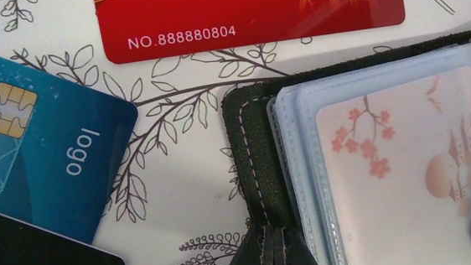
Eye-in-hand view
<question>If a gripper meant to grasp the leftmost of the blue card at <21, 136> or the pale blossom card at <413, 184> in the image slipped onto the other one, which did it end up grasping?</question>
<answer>the pale blossom card</answer>
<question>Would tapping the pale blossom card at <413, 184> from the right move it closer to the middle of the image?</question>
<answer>yes</answer>
